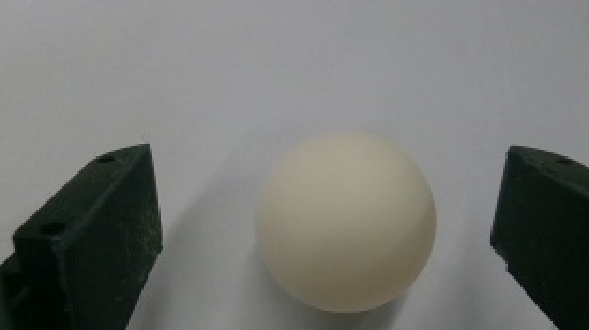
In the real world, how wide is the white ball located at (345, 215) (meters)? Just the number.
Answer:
0.037
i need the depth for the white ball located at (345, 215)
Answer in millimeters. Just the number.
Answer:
87
